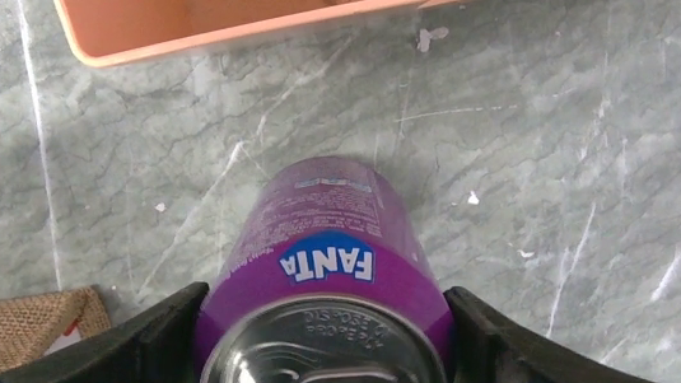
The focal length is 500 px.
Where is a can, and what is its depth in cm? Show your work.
Position in the image: (325, 344)
Endpoints: (196, 327), (452, 327)
Apparent size = 452 − 196 = 256 px
True size ≈ 5.9 cm
Depth = focal length × true size ÷ apparent size = 500 × 5.9 ÷ 256 = 11.5 cm
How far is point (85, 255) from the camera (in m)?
0.23
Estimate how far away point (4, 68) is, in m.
0.20
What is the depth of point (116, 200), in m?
0.21
